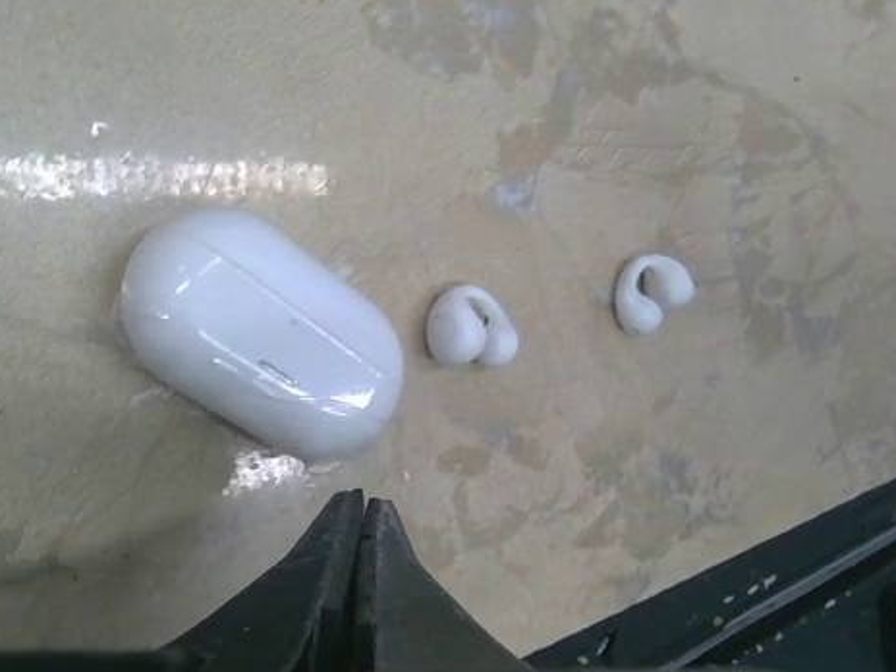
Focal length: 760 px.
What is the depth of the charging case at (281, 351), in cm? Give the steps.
Physical size ≈ 6.3 cm
Edges: (140, 245), (381, 426)
Apparent size = √((381 - 140)² + (426 - 245)²) = 301 px
Distance = focal length · physical size / apparent size = 760 · 6.3 / 301 = 15.9 cm
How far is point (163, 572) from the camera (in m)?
0.167
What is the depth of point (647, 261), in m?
0.242
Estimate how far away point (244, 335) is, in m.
0.149
